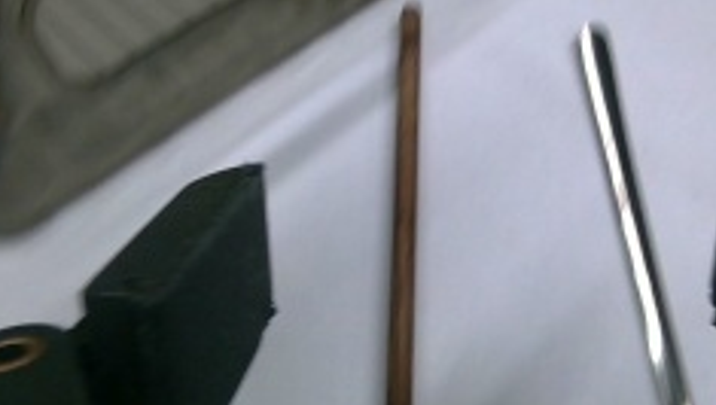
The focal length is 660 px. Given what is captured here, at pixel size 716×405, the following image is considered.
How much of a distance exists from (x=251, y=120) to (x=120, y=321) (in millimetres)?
131

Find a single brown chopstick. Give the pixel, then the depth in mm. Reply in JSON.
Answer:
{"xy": [403, 257], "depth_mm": 167}

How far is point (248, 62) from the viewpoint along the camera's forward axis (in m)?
0.191

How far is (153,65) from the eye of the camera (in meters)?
0.167

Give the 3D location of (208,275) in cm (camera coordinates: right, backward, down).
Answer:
(-1.7, -7.8, 0.8)

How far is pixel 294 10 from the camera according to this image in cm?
18.9

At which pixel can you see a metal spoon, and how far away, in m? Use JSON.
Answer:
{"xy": [635, 257], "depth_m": 0.163}

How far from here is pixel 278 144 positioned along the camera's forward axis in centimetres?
18.9

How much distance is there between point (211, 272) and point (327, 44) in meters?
0.141

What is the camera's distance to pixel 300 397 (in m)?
0.152

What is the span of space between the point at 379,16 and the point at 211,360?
0.157m

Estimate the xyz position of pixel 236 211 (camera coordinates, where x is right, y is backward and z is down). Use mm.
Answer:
(-15, -87, 1)

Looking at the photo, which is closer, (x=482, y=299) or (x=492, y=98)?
(x=482, y=299)

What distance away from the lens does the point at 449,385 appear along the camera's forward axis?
0.151 meters

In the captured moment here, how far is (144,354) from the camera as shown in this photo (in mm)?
68

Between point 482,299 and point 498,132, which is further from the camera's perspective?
point 498,132

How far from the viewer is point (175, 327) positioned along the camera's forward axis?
0.231ft

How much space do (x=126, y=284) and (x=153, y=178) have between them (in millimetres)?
121

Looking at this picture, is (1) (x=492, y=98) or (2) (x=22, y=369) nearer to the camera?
(2) (x=22, y=369)
